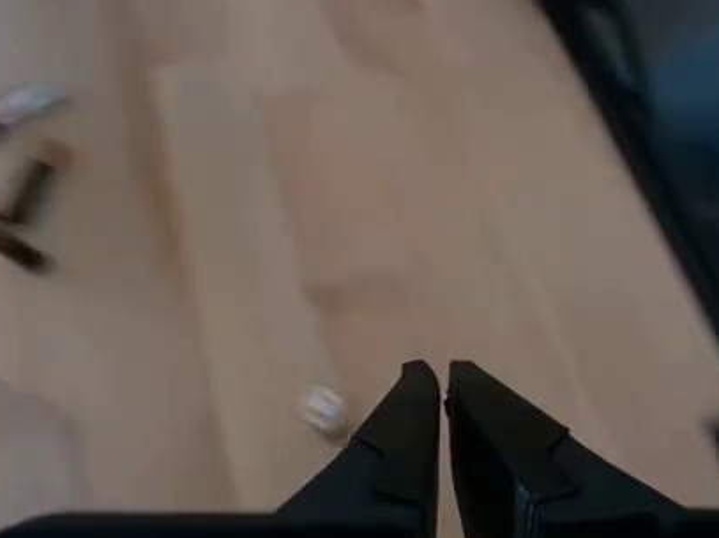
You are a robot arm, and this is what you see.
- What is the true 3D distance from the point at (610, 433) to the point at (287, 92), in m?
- 0.206 m.
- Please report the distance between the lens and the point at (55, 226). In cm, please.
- 25.6 cm.
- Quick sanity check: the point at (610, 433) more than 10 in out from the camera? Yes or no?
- No.
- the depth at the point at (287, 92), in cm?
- 27.6 cm.
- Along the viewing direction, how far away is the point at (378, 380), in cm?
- 22.3 cm.
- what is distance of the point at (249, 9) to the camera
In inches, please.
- 11.7 in.
